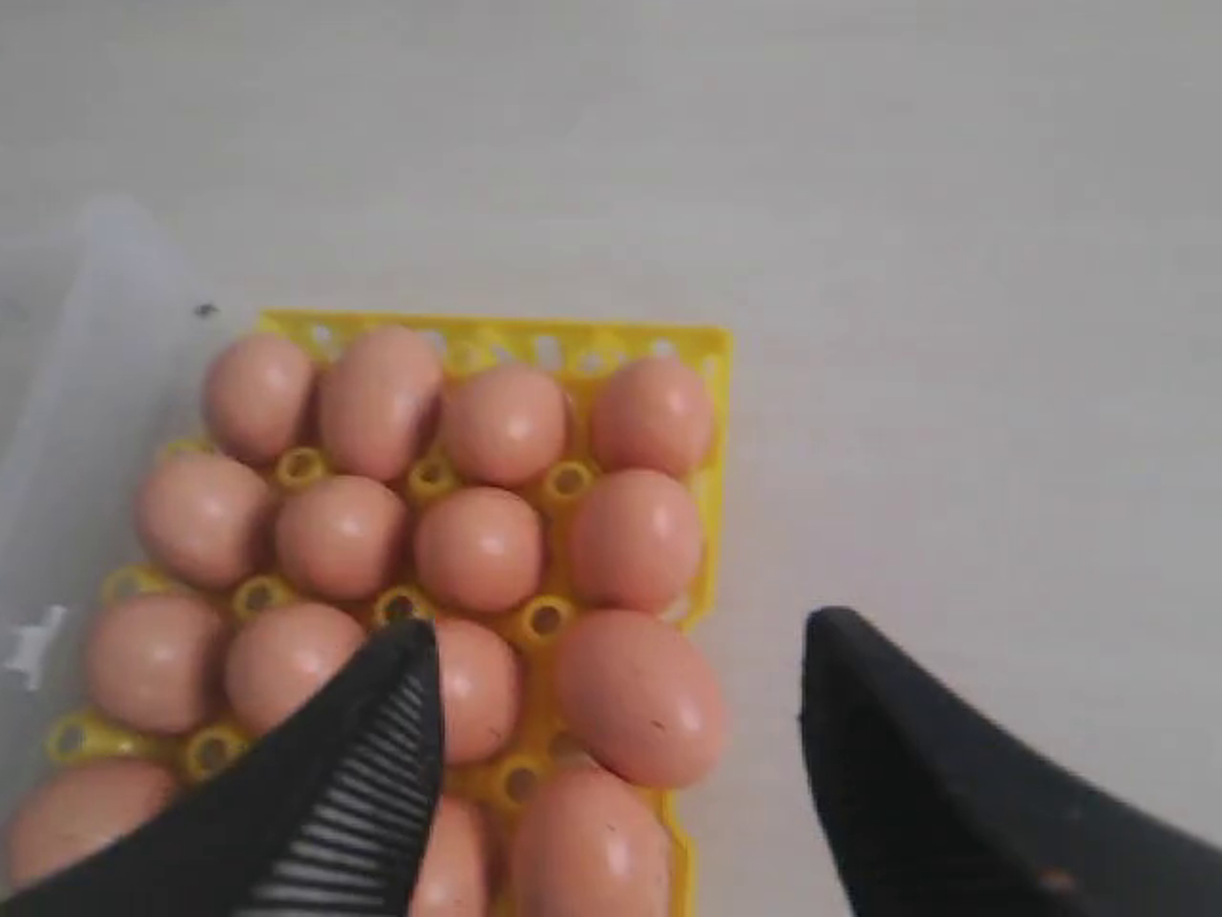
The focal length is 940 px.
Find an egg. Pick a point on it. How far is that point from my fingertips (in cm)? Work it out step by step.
Where the fingertips would meet: at (619, 689), depth ≈ 12.0 cm
Egg: at (634, 535), depth ≈ 28.4 cm
Ahead = object depth - fingertip depth = 28.4 - 12.0 = 16.4 cm
Right of the fingertips ≈ 0.7 cm
Down from the fingertips ≈ 0.0 cm
Distance = √(ahead² + right² + down²) = √(16.4² + 0.7² + 0.0²) = 16.4 cm
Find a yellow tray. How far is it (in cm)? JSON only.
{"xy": [579, 352], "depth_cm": 35.1}
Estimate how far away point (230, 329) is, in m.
0.428
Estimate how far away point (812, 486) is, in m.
0.361
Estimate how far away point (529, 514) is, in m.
0.306
